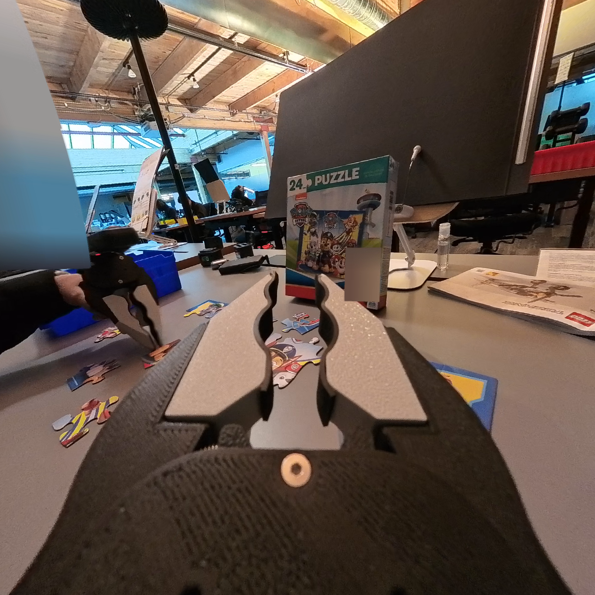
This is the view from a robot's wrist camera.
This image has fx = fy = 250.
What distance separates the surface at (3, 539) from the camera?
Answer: I'd say 17.6 cm.
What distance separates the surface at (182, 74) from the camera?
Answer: I'd say 491.2 cm.
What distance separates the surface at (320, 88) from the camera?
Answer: I'd say 49.0 cm.
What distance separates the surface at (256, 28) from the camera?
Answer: I'd say 266.5 cm.
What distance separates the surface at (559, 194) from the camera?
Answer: I'd say 126.8 cm.
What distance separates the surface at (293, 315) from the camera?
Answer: I'd say 42.0 cm.
